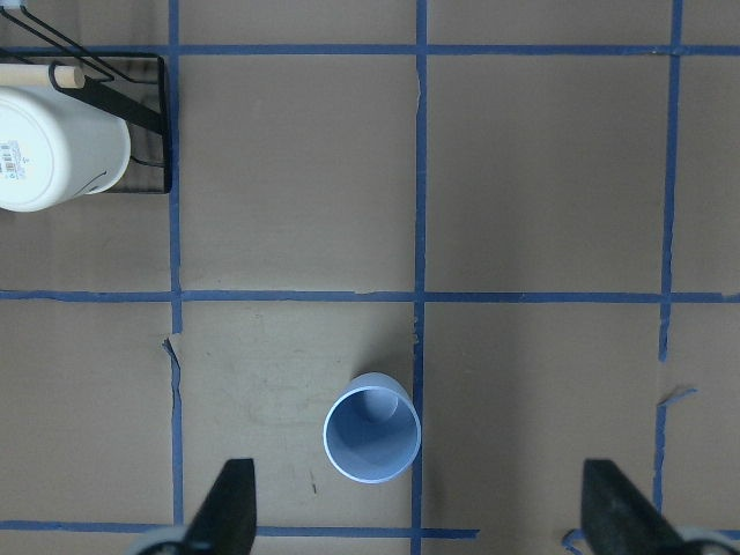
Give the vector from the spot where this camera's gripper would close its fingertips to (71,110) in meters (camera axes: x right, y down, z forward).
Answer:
(-0.228, -0.178, 0.222)

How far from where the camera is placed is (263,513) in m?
0.545

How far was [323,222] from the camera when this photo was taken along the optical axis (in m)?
0.528

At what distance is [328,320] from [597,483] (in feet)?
1.351

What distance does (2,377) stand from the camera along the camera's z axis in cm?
54.2

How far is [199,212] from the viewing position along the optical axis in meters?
0.529

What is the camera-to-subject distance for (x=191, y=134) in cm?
52.5

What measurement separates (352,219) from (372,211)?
0.022 metres

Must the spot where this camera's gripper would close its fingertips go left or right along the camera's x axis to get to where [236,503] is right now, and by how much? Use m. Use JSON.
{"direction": "left", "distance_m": 0.045}

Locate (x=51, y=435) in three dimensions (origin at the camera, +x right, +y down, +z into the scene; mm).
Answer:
(-327, 158, 544)

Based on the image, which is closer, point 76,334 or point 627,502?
point 627,502

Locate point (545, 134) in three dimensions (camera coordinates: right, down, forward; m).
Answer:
(0.166, -0.140, 0.519)

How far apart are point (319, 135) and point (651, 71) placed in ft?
1.066

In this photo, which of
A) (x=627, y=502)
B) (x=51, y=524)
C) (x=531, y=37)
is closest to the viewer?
(x=627, y=502)

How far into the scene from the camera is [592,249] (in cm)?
52.4

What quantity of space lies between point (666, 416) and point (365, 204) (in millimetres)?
365

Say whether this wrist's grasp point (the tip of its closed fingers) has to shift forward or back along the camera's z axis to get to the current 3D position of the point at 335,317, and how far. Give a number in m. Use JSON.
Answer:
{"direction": "forward", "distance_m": 0.373}

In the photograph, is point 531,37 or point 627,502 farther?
point 531,37

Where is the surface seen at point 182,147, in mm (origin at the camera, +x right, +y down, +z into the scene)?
(-187, -130, 526)

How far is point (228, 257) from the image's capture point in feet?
1.744

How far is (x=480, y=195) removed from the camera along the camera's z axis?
52.3 centimetres

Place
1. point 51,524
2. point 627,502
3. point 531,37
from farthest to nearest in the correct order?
point 51,524
point 531,37
point 627,502

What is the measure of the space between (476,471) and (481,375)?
9.8 centimetres

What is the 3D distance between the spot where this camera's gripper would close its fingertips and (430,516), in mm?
426

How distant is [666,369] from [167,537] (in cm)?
53.0

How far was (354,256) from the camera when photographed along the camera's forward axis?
529mm

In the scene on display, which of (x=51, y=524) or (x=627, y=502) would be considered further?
(x=51, y=524)
